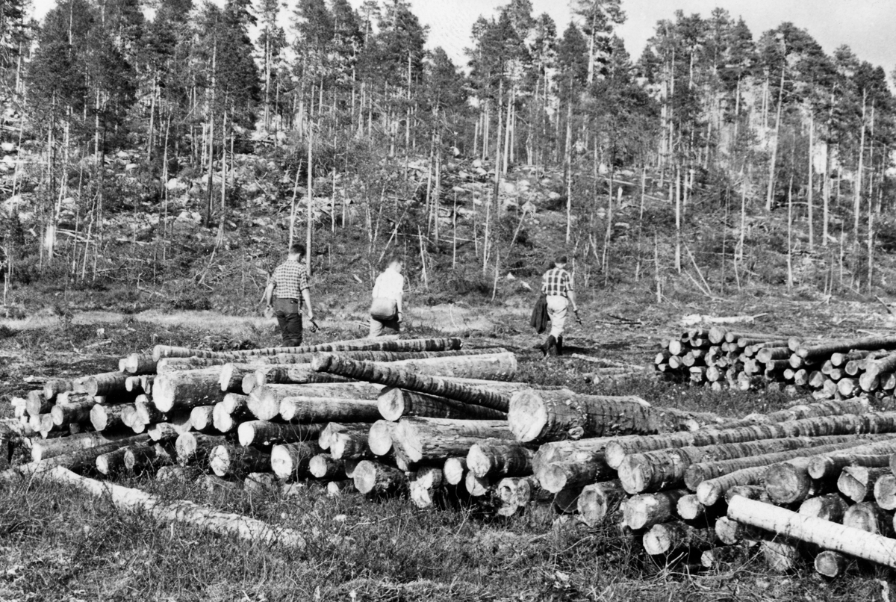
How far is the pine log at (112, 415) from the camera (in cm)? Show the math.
Edges: (89, 415), (134, 412)
Physical span ≈ 39.1 cm
Span in the image = sqrt((134 - 89)^2 + (415 - 412)^2) = 45 px
Focal length ≈ 750 px
Depth = focal length * physical span / span in the image = 750 * 39.1 / 45 = 651.7 cm
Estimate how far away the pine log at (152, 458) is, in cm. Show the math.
Edges: (123, 462), (175, 453)
Physical span ≈ 41.3 cm
Span in the image = sqrt((175 - 123)^2 + (462 - 453)^2) = 53 px
Depth = focal length * physical span / span in the image = 750 * 41.3 / 53 = 584.4 cm
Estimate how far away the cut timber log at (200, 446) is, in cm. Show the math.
Edges: (174, 446), (225, 440)
Physical span ≈ 39.4 cm
Span in the image = sqrt((225 - 174)^2 + (446 - 440)^2) = 51 px
Depth = focal length * physical span / span in the image = 750 * 39.4 / 51 = 579.4 cm
